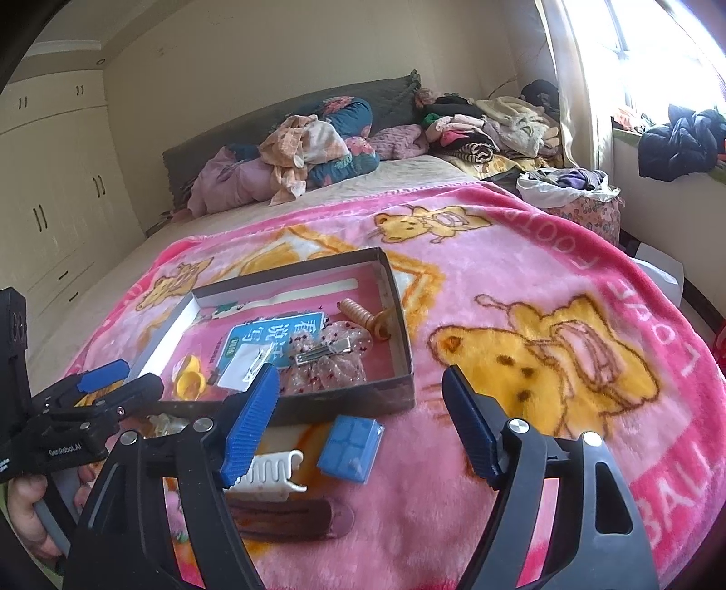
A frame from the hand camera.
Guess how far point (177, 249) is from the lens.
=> Looks like 731 mm.
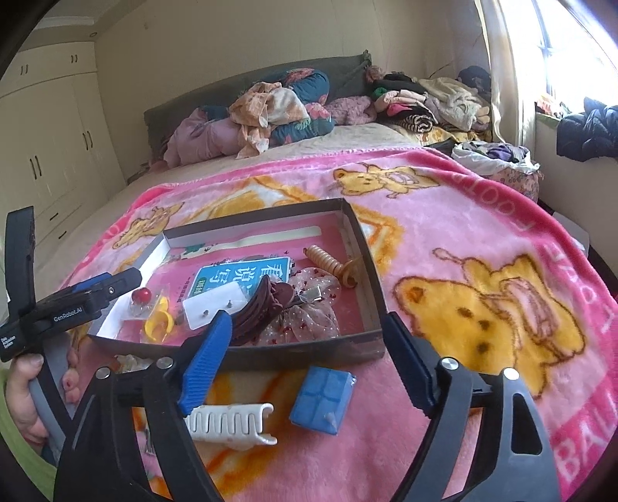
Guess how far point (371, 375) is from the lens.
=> Looks like 152 mm.
